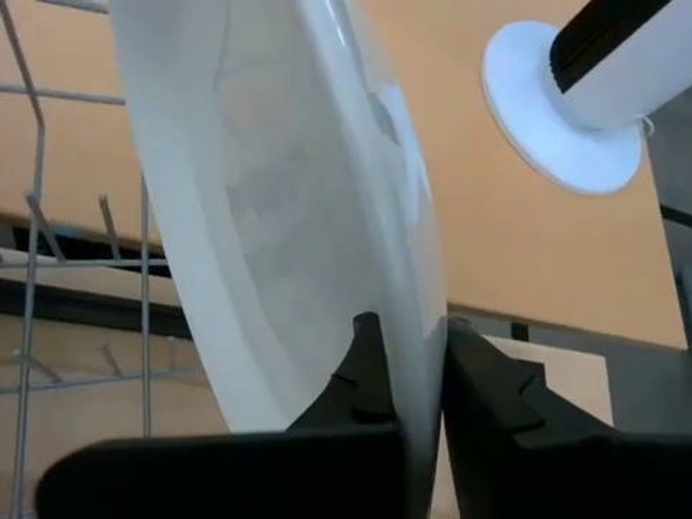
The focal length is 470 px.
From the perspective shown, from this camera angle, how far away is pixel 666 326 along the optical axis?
0.587 metres

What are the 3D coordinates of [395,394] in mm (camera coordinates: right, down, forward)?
(8, 20, 69)

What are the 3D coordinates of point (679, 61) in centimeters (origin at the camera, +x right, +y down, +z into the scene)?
(38.2, -22.8, 49.9)

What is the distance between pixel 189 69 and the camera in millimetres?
166

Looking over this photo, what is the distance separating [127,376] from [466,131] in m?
0.447

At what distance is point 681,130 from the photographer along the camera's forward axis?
227.9 cm

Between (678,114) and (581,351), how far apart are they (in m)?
2.491

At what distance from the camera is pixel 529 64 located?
63.7cm

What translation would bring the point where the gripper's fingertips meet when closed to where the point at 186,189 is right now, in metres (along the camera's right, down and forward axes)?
(-0.082, -0.046, 0.079)

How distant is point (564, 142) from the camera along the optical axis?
0.610 meters

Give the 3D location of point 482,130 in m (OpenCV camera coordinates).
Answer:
(0.173, -0.164, 0.580)

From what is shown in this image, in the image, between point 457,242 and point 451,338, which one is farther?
point 457,242

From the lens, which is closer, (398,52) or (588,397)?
(588,397)

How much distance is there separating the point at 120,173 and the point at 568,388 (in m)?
0.467

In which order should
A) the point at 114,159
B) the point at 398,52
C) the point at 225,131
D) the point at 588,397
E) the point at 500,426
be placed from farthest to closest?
the point at 398,52 → the point at 588,397 → the point at 114,159 → the point at 225,131 → the point at 500,426

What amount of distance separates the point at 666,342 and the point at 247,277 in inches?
24.33

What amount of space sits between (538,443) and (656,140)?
2.663 metres

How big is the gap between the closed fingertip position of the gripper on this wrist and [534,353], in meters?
0.406

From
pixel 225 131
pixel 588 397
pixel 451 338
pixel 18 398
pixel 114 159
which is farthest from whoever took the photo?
pixel 588 397

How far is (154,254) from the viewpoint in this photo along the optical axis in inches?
14.71

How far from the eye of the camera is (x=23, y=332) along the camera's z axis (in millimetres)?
333

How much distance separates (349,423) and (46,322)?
13.67 inches

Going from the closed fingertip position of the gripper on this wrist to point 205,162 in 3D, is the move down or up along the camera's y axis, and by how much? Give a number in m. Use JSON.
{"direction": "up", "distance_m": 0.055}

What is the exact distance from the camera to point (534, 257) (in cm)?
53.9

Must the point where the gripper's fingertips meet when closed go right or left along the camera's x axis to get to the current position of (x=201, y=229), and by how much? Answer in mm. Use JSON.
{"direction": "left", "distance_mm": 76}

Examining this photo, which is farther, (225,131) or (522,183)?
(522,183)

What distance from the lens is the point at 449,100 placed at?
0.576 meters
